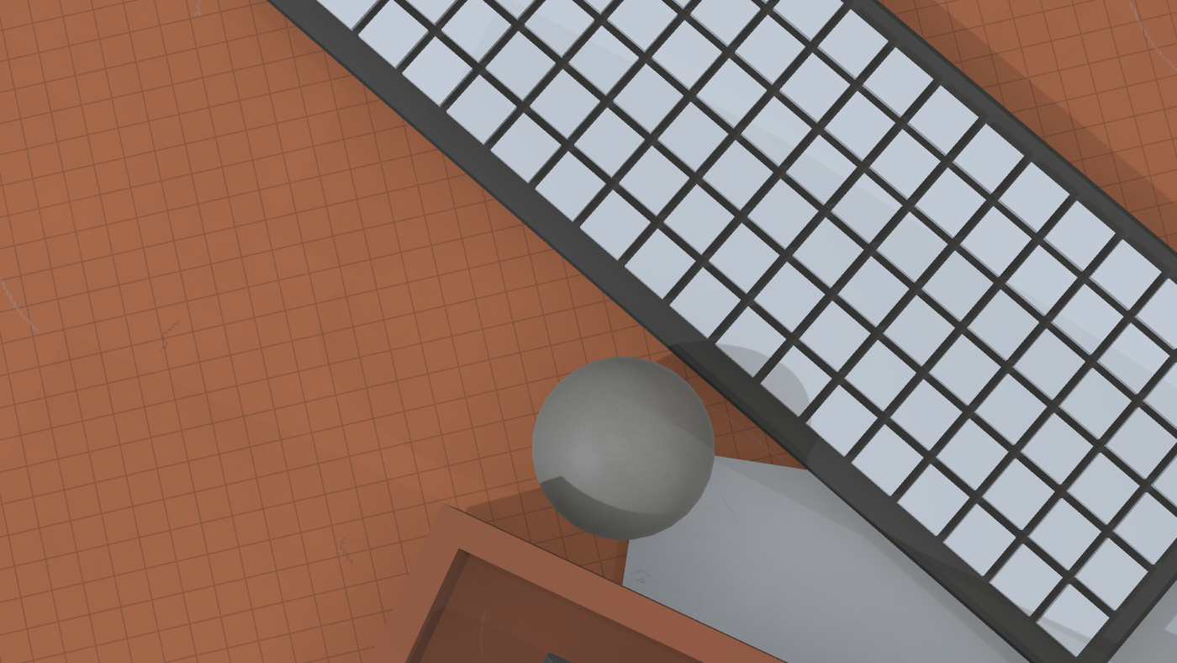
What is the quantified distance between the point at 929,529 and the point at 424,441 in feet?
0.539

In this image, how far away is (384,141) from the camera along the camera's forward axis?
0.681 m

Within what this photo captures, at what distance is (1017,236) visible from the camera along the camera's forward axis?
65.8cm

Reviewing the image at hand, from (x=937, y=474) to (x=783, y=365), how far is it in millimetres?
59

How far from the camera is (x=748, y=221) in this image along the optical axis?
26.05 inches

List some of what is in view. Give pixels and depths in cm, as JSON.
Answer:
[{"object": "ball", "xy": [623, 448], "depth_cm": 61.1}]

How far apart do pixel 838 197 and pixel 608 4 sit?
9.7 cm

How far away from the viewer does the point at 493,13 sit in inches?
26.22

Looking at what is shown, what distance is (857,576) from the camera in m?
0.663

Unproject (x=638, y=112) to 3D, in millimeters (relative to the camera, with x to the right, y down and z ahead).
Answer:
(16, -70, 662)

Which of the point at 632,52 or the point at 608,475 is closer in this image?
the point at 608,475

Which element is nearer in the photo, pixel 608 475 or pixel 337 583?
pixel 608 475

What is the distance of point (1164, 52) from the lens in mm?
684

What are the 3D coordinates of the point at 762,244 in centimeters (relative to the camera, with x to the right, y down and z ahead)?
(5.6, -2.8, 65.8)

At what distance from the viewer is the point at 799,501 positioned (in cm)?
66.6

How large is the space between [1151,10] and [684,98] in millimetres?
160

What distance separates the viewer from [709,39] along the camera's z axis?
66.8cm
